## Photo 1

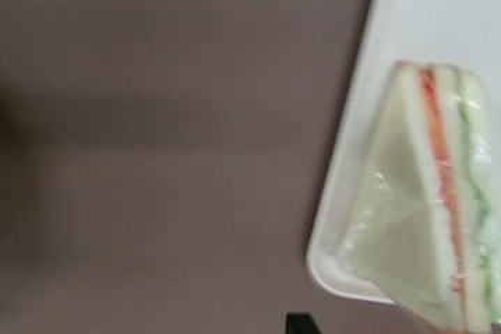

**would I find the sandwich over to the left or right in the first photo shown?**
right

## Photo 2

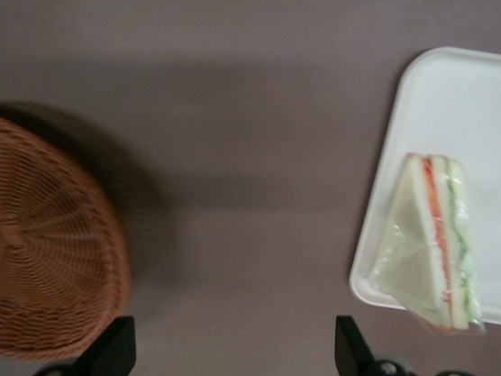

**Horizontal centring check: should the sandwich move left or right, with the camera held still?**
left

